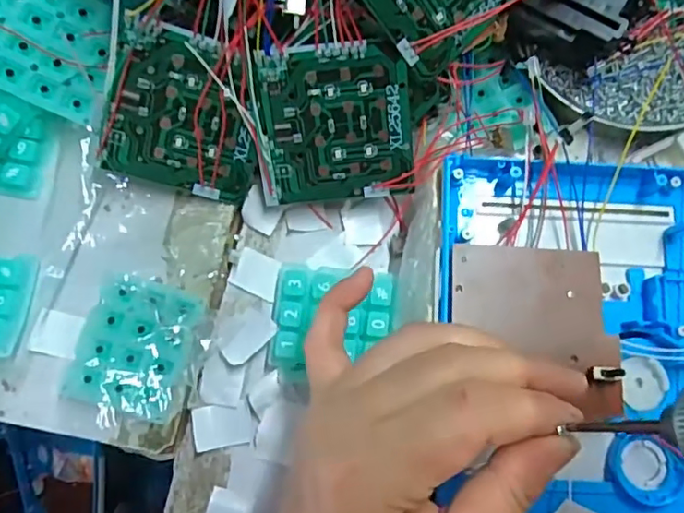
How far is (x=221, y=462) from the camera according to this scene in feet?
0.906

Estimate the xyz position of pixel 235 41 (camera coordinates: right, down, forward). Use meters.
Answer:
(-0.046, -0.093, 0.250)

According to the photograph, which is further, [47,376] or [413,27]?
[47,376]

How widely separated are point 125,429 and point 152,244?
3.45 inches

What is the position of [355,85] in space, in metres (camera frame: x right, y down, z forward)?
(0.006, -0.078, 0.260)

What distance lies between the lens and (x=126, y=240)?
28.8 cm

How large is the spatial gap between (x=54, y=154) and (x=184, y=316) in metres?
0.113

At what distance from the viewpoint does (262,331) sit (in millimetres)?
285

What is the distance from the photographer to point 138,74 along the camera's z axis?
0.837ft

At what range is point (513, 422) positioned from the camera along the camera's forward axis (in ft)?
0.562

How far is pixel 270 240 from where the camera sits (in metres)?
0.298

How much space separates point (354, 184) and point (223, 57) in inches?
3.23

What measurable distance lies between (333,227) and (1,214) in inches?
6.44

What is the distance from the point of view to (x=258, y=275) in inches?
11.61

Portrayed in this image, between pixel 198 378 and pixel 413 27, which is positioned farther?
pixel 198 378

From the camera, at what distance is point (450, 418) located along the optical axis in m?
0.167

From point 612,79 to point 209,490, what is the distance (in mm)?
289

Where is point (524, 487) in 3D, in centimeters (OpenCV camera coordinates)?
(5.7, 7.2, 17.5)

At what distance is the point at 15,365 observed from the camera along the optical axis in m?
0.276

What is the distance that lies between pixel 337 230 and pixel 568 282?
0.382 ft

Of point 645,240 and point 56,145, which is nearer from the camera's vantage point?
point 645,240
